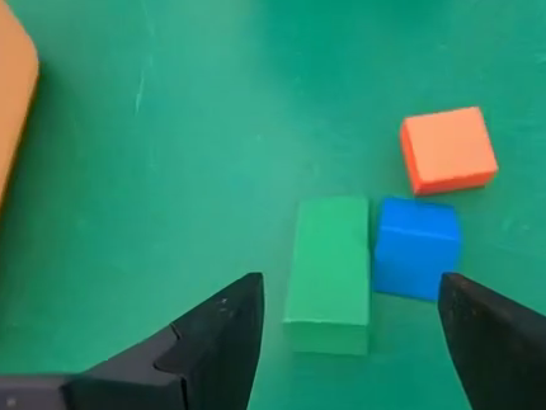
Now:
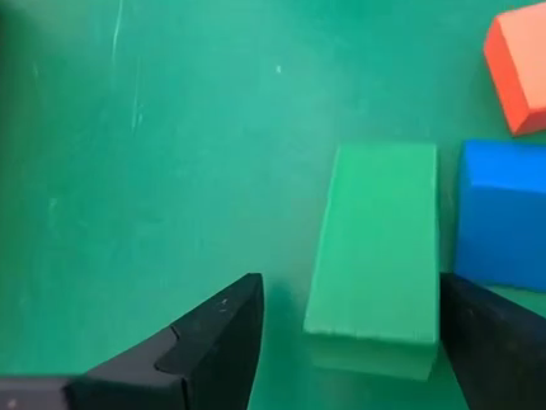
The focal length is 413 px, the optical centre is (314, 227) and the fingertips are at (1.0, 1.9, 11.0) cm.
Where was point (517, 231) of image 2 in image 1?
[411, 259]
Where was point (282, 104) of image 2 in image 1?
[261, 163]
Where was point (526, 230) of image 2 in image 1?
[416, 258]
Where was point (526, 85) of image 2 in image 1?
[420, 166]
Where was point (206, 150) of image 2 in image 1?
[202, 192]
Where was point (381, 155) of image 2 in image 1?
[329, 205]
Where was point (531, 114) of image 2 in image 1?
[423, 185]
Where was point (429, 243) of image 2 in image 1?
[364, 262]
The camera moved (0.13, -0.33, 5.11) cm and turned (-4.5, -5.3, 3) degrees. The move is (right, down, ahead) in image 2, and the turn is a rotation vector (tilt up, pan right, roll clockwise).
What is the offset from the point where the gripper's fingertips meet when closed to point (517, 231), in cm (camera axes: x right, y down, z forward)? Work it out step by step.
In image 1: (411, 259)
Lens distortion: small
Corrected for the turn = (411, 259) rotated by (4.5, 5.3, -3) degrees = (453, 221)
Disparity in x = 453 − 517 = -64 px
Pixels from centre = 453 − 314 = 139 px
Depth = (focal length × move right − pixels from centre × move ahead) / disparity = (413 × 0.13 − 139 × 5.11) / (-64) = (53.69 − 710.29) / (-64) = -656.6 / (-64) = 10.3 cm
Right of the camera = (x − centre x) × depth / focal length = (517 − 314) × 10.3 / 413 = 5.1 cm
Down from the camera = (y − centre y) × depth / focal length = (231 − 227) × 10.3 / 413 = 0.1 cm
Offset = (right, down, depth) − fingertips = (5.1, 0.1, 10.3) − (1.0, 1.9, 11.0) = (4.1, -1.8, -0.7) cm
Between the fingers? no
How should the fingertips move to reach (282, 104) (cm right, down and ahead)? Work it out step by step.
In image 1: (261, 163)
Lens distortion: small
Corrected for the turn = (261, 163) rotated by (4.5, 5.3, -3) degrees = (295, 132)
Disparity in y = 132 − 104 = 28 px
Pixels from centre = 132 − 227 = -95 px
Depth = (focal length × move down − pixels from centre × move ahead) / disparity = (413 × (-0.33) − (-95) × 5.11) / 28 = (-136.29 − (-485.45)) / 28 = 349.16 / 28 = 12.5 cm
Right of the camera = (x − centre x) × depth / focal length = (282 − 314) × 12.5 / 413 = -1.0 cm
Down from the camera = (y − centre y) × depth / focal length = (104 − 227) × 12.5 / 413 = -3.7 cm
Offset = (right, down, depth) − fingertips = (-1.0, -3.7, 12.5) − (1.0, 1.9, 11.0) = (-2.0, -5.6, 1.5) cm
Between the fingers? no
